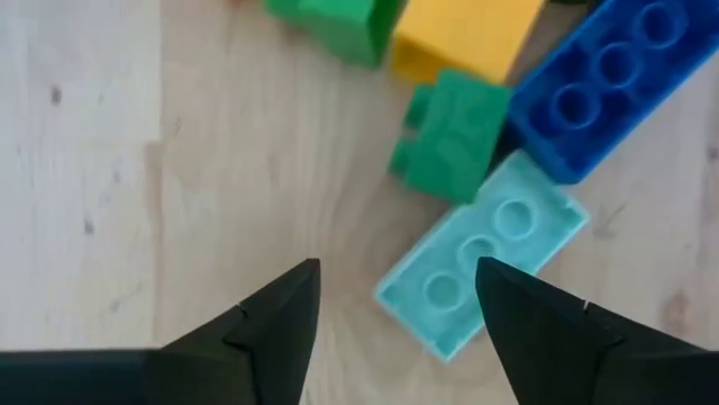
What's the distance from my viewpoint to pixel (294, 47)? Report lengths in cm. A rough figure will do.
13

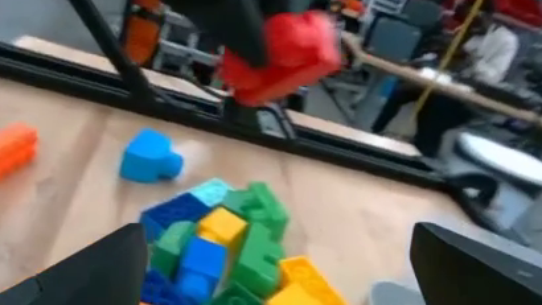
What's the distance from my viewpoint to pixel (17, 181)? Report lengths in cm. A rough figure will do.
37

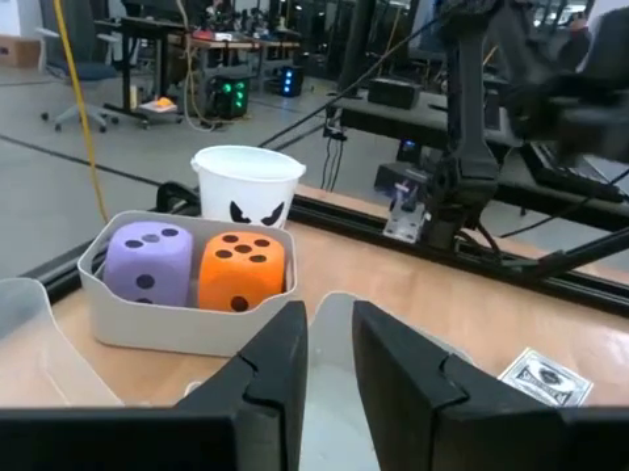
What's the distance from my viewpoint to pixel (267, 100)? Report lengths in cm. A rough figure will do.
525

